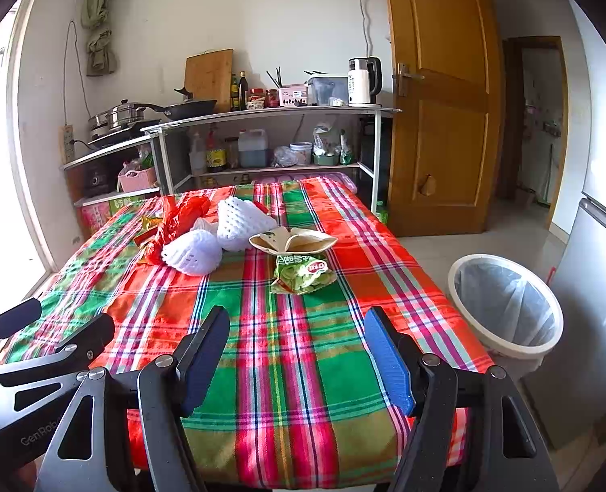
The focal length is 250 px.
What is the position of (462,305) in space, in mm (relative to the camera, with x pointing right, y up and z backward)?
(226, -83, -292)

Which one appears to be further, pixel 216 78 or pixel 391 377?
pixel 216 78

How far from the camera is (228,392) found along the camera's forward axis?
0.16 meters

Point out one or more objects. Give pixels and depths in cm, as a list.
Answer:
- plaid tablecloth (297, 365): 18.8 cm

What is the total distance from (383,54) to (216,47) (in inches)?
41.11

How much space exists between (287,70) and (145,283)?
1.45 meters

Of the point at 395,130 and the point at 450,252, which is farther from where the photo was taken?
the point at 450,252

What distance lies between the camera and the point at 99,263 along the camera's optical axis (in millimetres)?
317

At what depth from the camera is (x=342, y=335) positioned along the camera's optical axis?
21.4 centimetres

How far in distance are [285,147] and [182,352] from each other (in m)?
1.38

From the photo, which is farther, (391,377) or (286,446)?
(286,446)

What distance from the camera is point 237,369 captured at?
182mm

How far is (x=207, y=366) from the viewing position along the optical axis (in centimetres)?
8.2

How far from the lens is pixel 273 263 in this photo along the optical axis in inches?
12.57

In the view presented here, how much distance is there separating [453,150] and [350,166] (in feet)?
2.07

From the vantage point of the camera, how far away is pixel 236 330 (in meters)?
0.22

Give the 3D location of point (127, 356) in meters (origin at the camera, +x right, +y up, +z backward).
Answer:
(-0.168, -0.107, -0.177)

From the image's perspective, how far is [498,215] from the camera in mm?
1758
